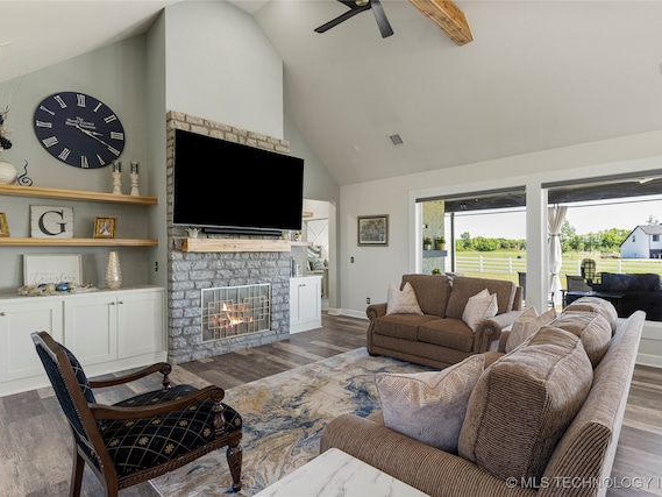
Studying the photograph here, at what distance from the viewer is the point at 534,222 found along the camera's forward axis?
190 inches

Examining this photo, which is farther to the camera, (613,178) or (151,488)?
(613,178)

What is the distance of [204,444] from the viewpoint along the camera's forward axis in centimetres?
187

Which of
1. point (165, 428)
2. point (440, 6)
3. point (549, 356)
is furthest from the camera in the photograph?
point (440, 6)

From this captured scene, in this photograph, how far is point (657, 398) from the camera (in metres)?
3.17

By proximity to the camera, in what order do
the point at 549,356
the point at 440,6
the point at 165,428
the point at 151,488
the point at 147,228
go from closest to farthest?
the point at 549,356 → the point at 165,428 → the point at 151,488 → the point at 440,6 → the point at 147,228

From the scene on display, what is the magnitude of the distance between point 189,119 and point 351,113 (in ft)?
8.09

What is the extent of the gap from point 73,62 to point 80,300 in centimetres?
270

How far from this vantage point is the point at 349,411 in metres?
2.94

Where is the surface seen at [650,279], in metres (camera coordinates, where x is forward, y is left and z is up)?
(4.26, -3.79, -0.37)

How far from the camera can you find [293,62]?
5529 millimetres

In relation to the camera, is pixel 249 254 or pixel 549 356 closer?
pixel 549 356

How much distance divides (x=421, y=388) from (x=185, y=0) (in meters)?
5.10

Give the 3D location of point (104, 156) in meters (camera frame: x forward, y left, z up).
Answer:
(4.53, 2.67, 1.08)

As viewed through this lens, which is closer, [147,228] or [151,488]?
[151,488]

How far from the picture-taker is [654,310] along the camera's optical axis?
4177mm

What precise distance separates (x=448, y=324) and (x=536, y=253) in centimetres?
188

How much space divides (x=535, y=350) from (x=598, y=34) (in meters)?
3.76

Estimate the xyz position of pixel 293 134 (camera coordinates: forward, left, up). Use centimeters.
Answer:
(677, 66, 206)

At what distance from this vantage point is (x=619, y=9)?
3.24 m

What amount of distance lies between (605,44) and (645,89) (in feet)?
2.16

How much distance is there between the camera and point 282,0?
4743 mm

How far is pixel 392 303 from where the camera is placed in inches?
179
